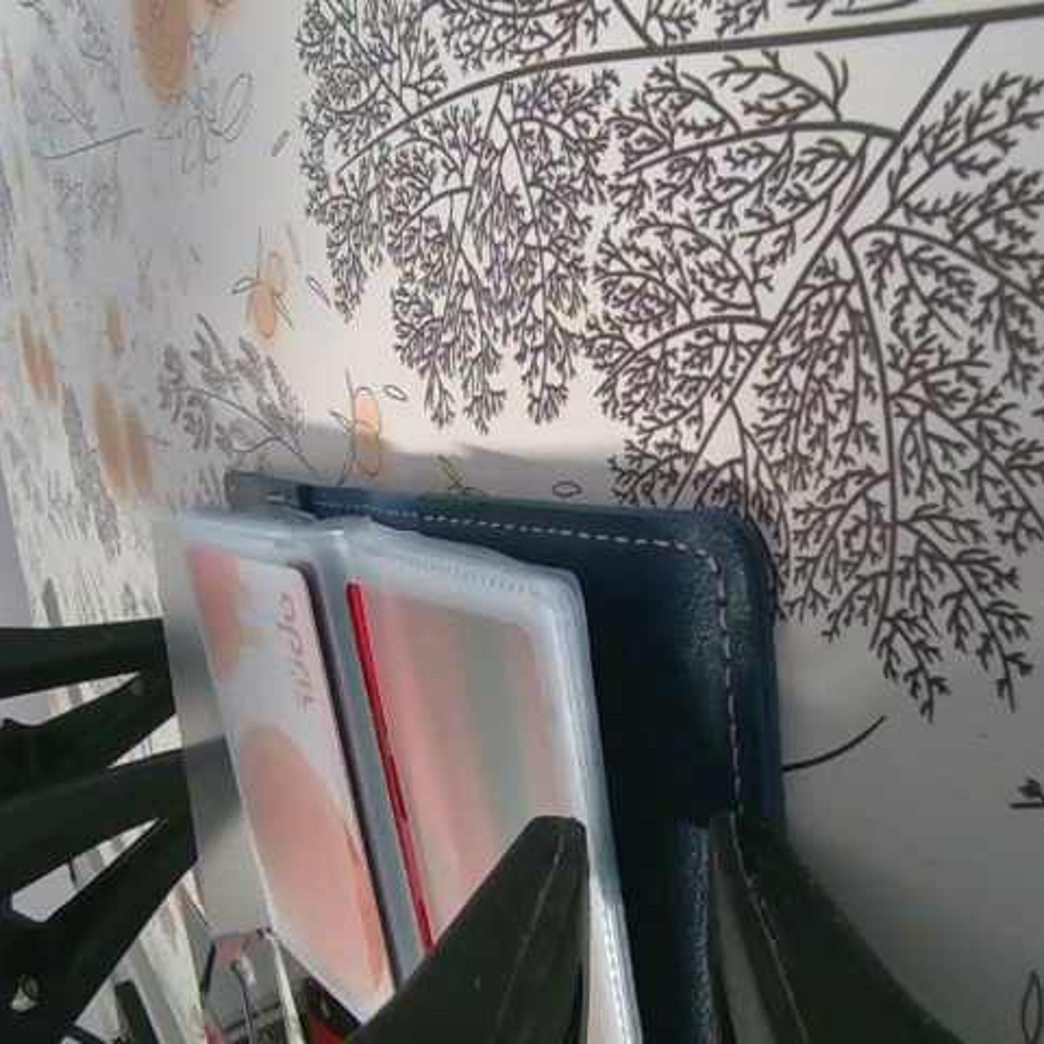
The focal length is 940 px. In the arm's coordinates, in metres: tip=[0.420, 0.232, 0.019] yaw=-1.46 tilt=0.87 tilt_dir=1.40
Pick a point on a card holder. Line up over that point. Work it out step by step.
Card holder: at (668, 566)
Where the gripper would land: (701, 843)
Error right in the picture ≈ -0.005 m
Error up in the picture ≈ 0.029 m
Picture right, in the arm's axes = (cos(yaw), sin(yaw)) = (cos(-1.46), sin(-1.46)) = (0.111, -0.994)
Picture up, in the arm's axes = (-sin(yaw), cos(yaw)) = (0.994, 0.111)
Move = error right · picture right + error up · picture up = -0.005 · (0.111, -0.994) + 0.029 · (0.994, 0.111) = (0.028, 0.008) m
Goal = tip + move = (0.420, 0.232) + (0.028, 0.008) = (0.448, 0.240) m
Distance to move = √(0.028² + 0.008²) = 0.029 m
Lined up before moving (within 0.02 m)? 0.029 ≥ 0.02, so no
